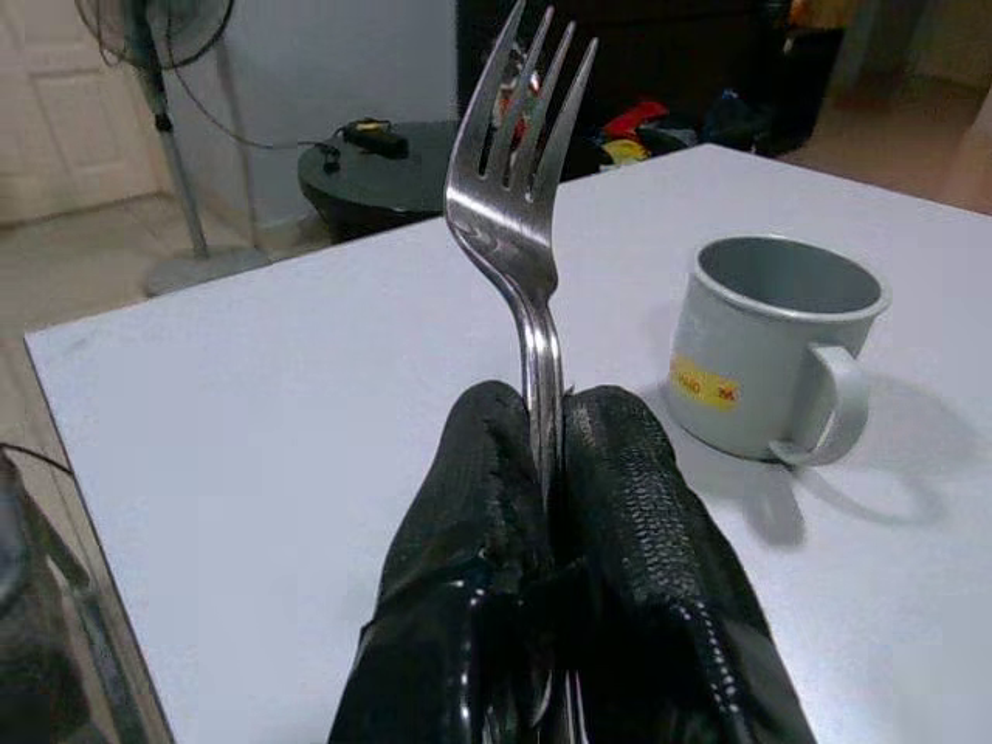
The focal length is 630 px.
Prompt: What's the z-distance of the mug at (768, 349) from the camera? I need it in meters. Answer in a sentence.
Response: The range from the camera to the mug at (768, 349) is 0.267 m.

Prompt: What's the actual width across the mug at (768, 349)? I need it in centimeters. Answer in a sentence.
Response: The real width of the mug at (768, 349) is roughly 8.2 cm.

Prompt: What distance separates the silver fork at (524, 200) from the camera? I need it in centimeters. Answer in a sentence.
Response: The estimated depth of the silver fork at (524, 200) from the camera is 12.5 cm.

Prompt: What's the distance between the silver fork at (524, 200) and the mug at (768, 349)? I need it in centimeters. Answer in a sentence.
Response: The mug at (768, 349) lies at a distance from the silver fork at (524, 200) of about 18.1 cm.

